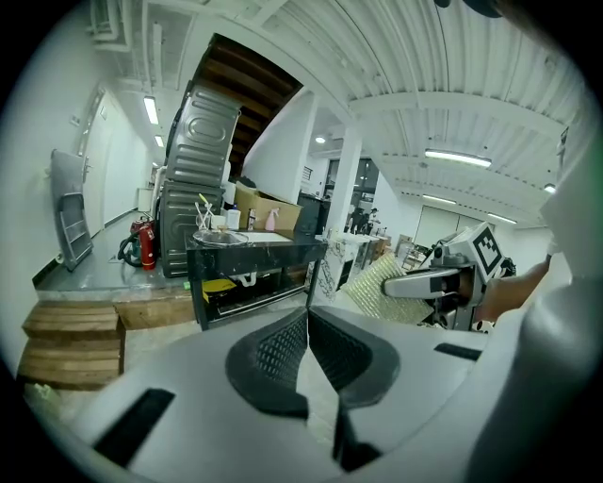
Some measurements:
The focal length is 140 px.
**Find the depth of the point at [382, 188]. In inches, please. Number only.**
203.9

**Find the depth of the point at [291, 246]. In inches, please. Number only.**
36.2

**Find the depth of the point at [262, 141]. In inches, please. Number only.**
87.4

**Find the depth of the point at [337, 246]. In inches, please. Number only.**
64.6

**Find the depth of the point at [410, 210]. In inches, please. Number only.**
212.6

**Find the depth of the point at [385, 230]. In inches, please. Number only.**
234.8

